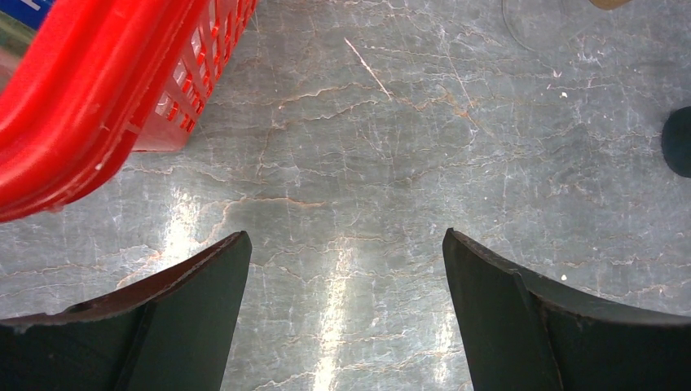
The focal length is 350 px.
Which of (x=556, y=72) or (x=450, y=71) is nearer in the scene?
(x=450, y=71)

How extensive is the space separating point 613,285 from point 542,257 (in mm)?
113

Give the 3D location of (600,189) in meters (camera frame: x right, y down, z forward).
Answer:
(0.288, -0.008, 0.404)

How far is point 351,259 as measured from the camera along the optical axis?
315mm

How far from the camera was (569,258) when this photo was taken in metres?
0.390

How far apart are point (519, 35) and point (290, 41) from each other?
244 mm

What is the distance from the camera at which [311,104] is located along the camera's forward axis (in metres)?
0.305

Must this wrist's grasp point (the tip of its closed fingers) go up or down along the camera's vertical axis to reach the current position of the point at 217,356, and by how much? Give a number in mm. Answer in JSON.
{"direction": "down", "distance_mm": 32}

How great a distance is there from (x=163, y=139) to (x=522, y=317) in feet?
0.621

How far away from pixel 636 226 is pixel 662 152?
0.331 feet

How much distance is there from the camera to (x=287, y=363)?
0.298 meters

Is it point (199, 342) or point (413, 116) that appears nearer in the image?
point (199, 342)

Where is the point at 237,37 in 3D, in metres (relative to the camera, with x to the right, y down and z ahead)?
(-0.086, -0.120, 0.264)

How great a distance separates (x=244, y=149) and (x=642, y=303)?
492 millimetres

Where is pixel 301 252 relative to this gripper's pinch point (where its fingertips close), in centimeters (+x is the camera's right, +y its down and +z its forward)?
(-4.1, 3.0, 15.3)

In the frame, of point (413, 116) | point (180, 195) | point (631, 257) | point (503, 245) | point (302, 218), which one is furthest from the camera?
point (631, 257)

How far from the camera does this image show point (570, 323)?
6.5cm

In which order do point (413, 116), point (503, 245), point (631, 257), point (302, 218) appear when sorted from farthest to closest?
point (631, 257) > point (503, 245) > point (413, 116) > point (302, 218)

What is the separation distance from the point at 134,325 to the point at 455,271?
105mm

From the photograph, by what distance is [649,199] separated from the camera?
1.404 ft

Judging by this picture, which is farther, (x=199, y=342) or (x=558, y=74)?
(x=558, y=74)

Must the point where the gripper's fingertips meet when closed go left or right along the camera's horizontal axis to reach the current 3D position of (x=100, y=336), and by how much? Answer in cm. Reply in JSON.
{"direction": "left", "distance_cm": 4.1}

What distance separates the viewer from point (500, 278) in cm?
9.4

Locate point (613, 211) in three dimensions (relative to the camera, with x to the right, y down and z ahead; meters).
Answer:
(0.308, 0.018, 0.410)

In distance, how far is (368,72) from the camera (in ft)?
1.052

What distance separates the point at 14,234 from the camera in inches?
9.57

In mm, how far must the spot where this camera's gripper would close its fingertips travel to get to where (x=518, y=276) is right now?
72
